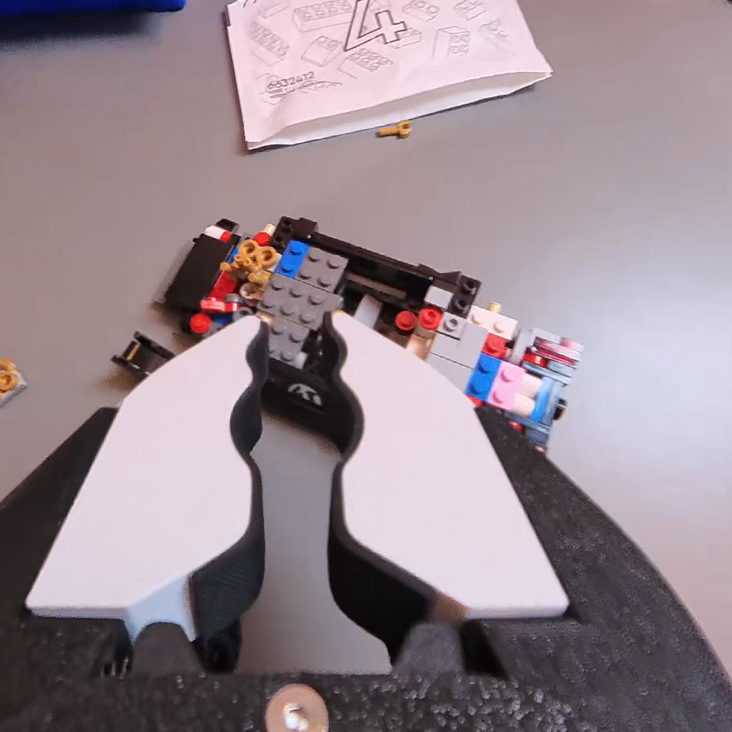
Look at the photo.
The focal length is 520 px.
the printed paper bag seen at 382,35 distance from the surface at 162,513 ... 25.3 cm
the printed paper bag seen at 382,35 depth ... 24.8 cm
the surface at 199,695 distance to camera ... 5.0 cm
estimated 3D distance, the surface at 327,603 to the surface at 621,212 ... 19.3 cm
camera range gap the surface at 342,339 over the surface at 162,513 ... 4.3 cm
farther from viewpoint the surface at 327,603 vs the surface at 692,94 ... The surface at 692,94
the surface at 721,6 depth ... 26.1 cm
